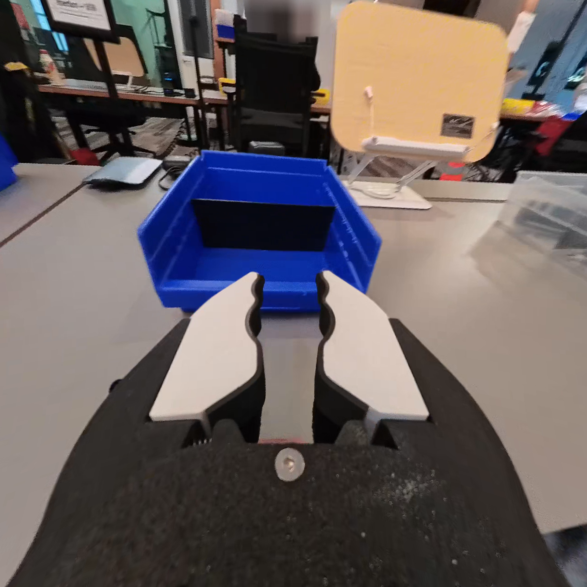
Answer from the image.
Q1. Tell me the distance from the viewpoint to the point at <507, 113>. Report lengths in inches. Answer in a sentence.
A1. Seen from the camera, the point at <507, 113> lies at a depth of 87.3 in.

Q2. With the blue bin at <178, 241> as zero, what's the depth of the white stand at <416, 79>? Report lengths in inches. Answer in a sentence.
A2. The white stand at <416, 79> is farther from the camera than the blue bin at <178, 241> by 7.1 in.

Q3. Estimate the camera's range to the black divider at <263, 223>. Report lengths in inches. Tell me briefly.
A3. The depth of the black divider at <263, 223> is 13.8 in.

